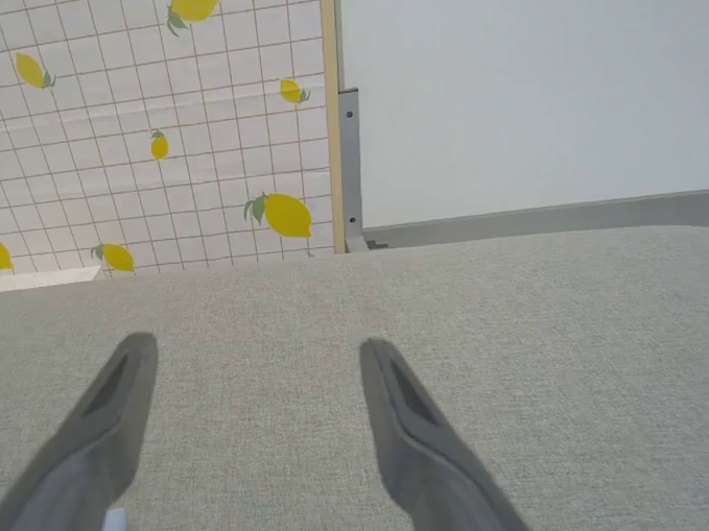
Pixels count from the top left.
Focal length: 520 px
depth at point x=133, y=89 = 28.5 in.
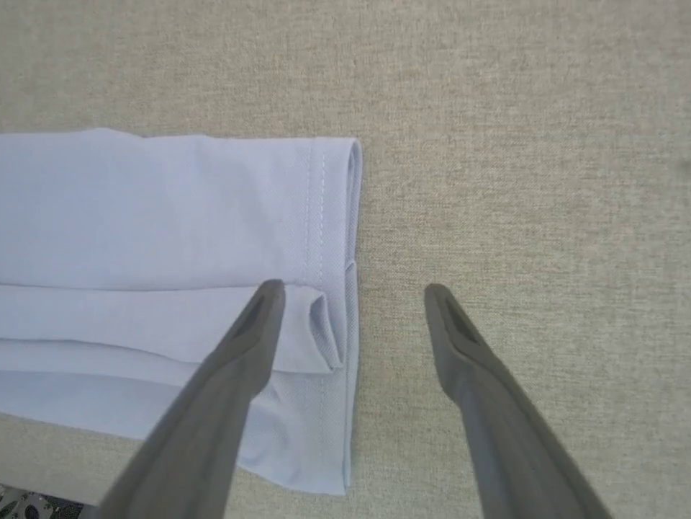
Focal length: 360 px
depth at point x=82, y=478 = 7.4 in.
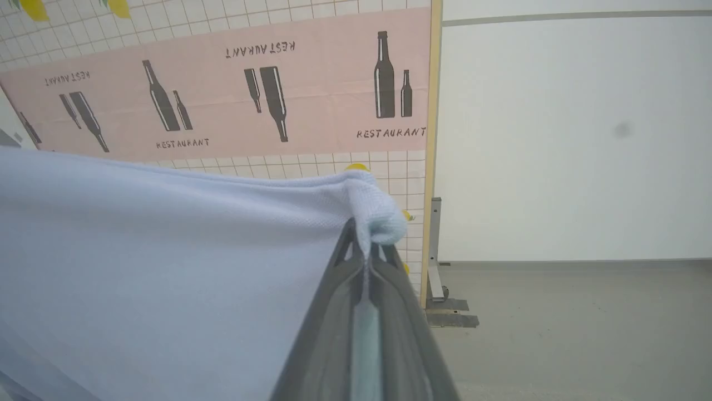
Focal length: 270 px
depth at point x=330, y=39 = 21.6 in.
